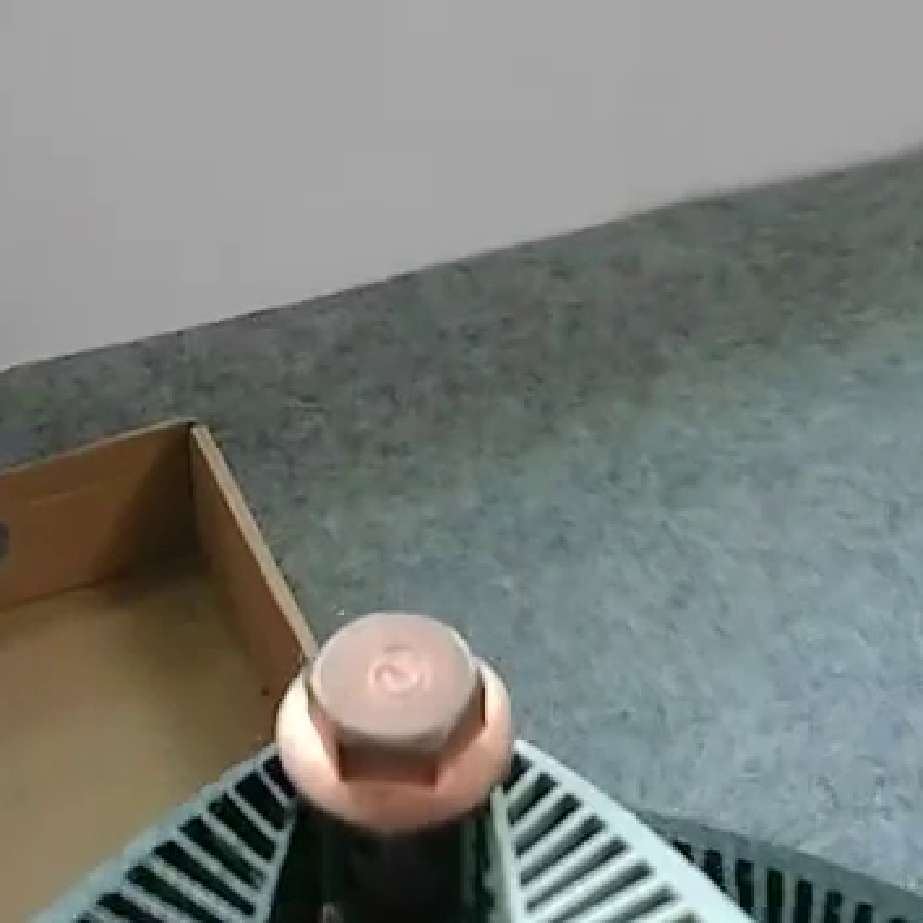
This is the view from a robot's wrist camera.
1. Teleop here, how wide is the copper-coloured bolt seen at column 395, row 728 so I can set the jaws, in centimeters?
About 2 cm, judging by the image.
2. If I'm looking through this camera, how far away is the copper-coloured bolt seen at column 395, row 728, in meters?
Close to 0.11 m.
